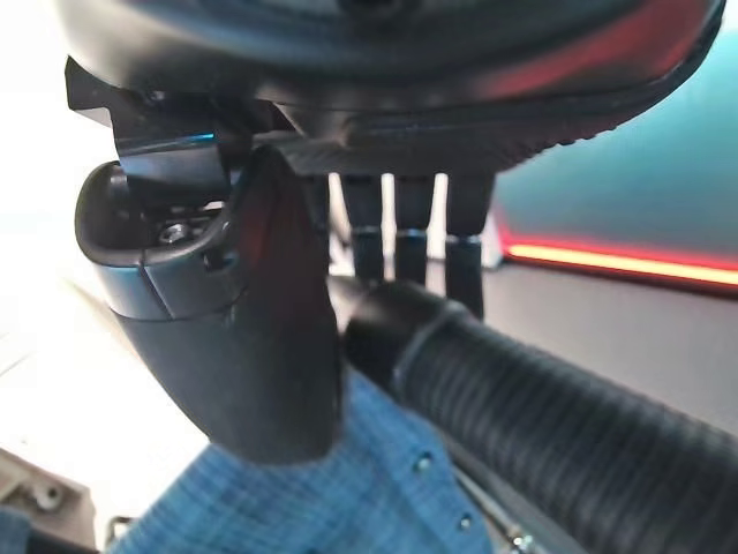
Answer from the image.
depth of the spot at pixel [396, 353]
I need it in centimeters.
Looks like 9.0 centimeters.

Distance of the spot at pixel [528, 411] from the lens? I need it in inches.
Close to 2.7 inches.

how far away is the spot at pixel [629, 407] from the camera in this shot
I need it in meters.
0.065 meters from the camera.

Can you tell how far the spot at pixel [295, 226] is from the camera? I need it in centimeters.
It's about 7.5 centimeters away.

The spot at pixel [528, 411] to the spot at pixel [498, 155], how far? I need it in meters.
It comes to 0.055 meters.

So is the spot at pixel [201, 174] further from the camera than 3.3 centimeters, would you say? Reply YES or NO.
YES

